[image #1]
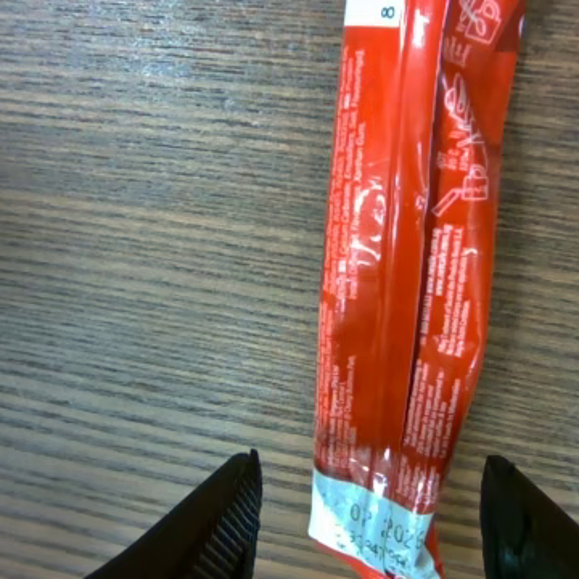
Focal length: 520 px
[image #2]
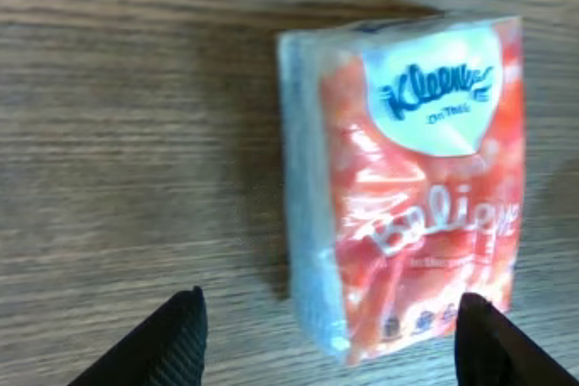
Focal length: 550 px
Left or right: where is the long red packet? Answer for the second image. right
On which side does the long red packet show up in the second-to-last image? right
